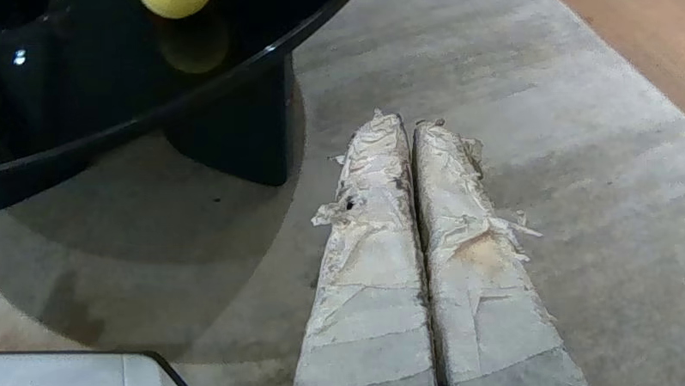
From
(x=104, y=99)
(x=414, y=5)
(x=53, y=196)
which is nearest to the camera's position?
(x=104, y=99)

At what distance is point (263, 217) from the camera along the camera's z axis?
2.919 ft

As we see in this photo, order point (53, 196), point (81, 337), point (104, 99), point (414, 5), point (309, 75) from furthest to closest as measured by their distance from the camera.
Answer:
1. point (414, 5)
2. point (309, 75)
3. point (53, 196)
4. point (81, 337)
5. point (104, 99)

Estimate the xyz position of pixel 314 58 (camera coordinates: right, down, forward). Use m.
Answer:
(-0.058, -0.274, 1.116)

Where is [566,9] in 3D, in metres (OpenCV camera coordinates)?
(0.484, -0.397, 1.160)

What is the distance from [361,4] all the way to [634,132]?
2.075 feet

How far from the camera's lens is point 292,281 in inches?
32.10

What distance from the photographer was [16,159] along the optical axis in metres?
0.412

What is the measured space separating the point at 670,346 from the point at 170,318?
68.2 centimetres

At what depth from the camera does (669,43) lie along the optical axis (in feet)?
3.542

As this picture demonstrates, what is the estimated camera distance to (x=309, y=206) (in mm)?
896

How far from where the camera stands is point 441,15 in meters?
1.175

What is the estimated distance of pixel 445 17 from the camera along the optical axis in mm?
1170

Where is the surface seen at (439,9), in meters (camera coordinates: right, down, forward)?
(0.212, -0.406, 1.193)

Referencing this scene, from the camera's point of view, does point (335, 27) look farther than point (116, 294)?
Yes

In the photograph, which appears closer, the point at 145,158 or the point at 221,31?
the point at 221,31

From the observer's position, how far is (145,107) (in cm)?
43.5

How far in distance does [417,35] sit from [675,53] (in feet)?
1.696

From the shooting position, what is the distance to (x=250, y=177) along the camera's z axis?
0.918 m

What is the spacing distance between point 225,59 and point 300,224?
0.443 metres

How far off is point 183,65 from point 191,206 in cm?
48.3

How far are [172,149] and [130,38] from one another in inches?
20.42
